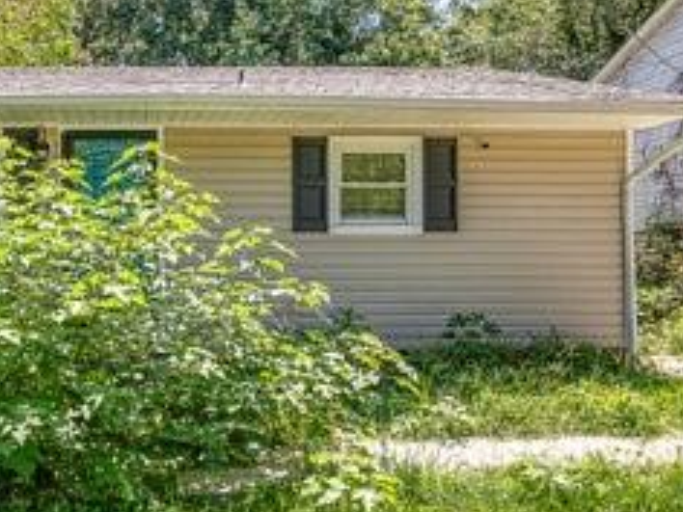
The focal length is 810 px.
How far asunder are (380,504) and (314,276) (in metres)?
5.08

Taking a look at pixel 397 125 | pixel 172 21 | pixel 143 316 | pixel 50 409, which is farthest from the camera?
pixel 172 21

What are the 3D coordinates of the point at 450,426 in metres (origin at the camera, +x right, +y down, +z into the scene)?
(0.69, 1.22, 6.11)

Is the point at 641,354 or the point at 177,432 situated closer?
the point at 177,432

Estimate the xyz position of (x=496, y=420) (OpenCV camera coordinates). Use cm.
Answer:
(105, 123, 645)

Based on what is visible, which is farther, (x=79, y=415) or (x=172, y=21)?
(x=172, y=21)

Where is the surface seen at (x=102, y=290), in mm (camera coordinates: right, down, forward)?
(-1242, 178, 4039)

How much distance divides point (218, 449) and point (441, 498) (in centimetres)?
120

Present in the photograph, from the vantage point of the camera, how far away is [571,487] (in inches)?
182

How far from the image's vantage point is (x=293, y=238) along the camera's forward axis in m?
8.91

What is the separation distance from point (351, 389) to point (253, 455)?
0.72m

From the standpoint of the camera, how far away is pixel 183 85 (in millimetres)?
8681

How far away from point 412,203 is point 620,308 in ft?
8.21

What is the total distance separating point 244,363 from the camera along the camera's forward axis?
4703mm

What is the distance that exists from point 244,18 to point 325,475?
15932 mm

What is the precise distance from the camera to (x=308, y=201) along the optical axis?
894cm

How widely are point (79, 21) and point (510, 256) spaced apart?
1537 centimetres

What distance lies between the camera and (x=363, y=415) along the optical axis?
627 cm

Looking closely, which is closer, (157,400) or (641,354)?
(157,400)

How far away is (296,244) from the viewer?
889 centimetres

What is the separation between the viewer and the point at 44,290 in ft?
13.2

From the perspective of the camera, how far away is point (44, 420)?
357cm

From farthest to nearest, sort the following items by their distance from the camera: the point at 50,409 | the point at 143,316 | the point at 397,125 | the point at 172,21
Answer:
the point at 172,21 → the point at 397,125 → the point at 143,316 → the point at 50,409
